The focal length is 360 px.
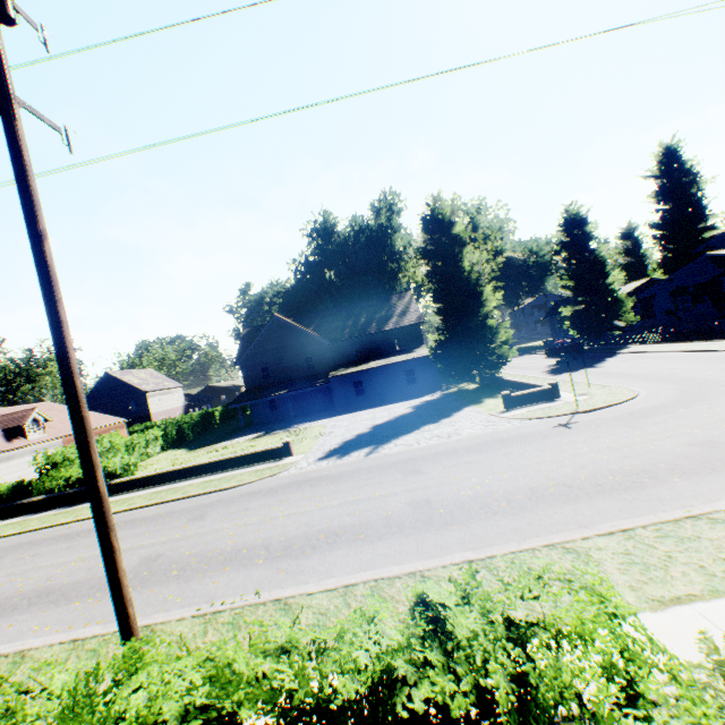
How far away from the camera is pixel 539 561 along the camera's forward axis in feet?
13.0

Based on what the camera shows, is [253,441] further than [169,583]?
Yes

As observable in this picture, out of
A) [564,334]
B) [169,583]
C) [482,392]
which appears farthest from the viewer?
[564,334]

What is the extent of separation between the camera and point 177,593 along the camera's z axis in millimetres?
8406

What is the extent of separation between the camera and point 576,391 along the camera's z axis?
775 inches

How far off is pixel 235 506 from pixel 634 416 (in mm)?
15382

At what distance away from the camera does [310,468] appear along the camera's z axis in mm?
16500

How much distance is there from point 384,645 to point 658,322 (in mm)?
41891

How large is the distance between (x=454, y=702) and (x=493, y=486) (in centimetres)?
815

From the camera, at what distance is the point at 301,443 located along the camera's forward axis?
23.1 meters

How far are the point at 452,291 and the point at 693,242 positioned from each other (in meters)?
46.8

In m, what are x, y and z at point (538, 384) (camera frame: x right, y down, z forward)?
(9.94, 1.25, 20.45)

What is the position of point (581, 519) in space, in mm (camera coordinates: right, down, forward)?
(4653, 3331, 7695)

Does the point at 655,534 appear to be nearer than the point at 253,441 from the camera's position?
Yes

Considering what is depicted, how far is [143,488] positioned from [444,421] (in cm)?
1690

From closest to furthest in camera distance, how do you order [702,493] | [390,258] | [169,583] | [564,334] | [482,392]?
[702,493] → [169,583] → [482,392] → [390,258] → [564,334]

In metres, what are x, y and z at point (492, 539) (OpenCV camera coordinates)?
(2.75, 3.76, 7.69)

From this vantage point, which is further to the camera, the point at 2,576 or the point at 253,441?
the point at 253,441

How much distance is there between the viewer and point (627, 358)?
90.6ft

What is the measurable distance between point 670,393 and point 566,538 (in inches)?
501

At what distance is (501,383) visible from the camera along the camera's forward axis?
26891mm

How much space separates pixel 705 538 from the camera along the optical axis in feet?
20.0

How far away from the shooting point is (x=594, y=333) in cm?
3869
